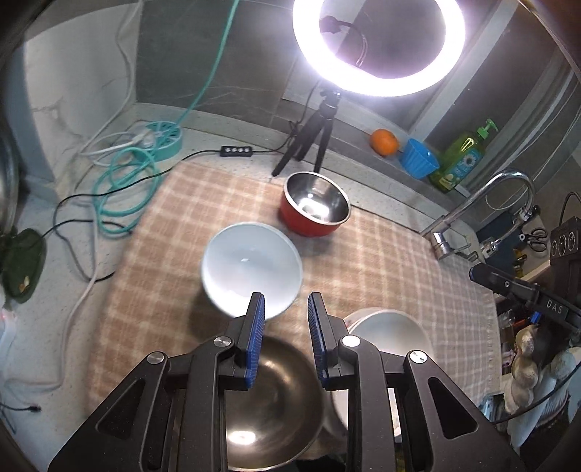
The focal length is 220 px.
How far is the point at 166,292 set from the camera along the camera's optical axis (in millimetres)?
243

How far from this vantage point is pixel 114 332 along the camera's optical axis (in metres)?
0.19

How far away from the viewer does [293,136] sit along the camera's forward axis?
0.46m

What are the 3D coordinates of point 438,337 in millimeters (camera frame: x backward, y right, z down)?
(-344, 307, 194)

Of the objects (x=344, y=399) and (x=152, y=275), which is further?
(x=152, y=275)

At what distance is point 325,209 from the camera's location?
1.237 ft

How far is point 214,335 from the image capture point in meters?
0.24

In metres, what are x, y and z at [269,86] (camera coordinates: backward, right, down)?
(-0.378, -0.034, -0.317)

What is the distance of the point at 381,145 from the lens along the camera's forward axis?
47.4 centimetres

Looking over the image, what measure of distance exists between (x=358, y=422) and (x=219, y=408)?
0.129 feet

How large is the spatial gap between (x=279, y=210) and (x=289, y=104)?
316mm

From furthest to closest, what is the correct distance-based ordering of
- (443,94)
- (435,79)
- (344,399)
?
1. (443,94)
2. (435,79)
3. (344,399)

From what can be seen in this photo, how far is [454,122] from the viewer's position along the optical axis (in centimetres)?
45.8

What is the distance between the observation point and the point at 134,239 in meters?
0.25

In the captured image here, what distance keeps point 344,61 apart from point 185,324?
419 millimetres

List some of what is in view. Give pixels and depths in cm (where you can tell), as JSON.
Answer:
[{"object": "red bowl", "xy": [314, 211]}, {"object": "pale blue bowl", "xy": [251, 267], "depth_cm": 27.0}, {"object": "bench", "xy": [65, 276]}, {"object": "steel bowl", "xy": [276, 410], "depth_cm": 19.7}, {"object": "ring light", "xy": [378, 47]}]

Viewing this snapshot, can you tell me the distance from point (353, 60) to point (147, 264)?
41.3cm

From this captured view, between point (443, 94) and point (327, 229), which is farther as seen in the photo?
point (443, 94)
